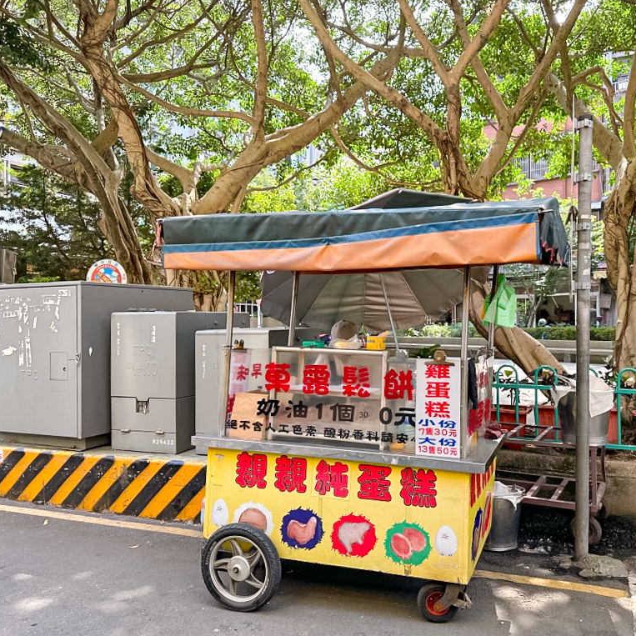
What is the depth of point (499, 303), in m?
4.363
